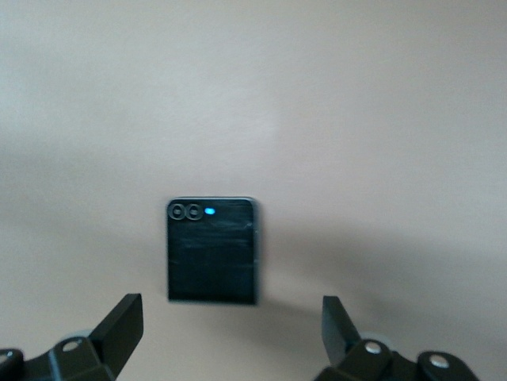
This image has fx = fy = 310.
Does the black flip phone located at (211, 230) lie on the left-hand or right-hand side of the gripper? Left
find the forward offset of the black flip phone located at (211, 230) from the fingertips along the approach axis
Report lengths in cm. 8 centimetres
